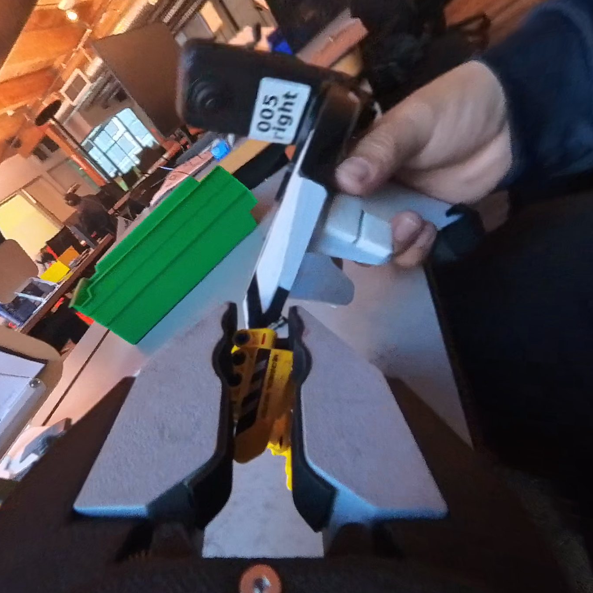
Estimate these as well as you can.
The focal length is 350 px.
greater camera distance (the spot at (492, 131), the spot at (170, 178)): the spot at (170, 178)
d(the spot at (170, 178), the spot at (561, 276)): 78.4 centimetres
d(the spot at (89, 305), the spot at (492, 131)): 47.2 centimetres
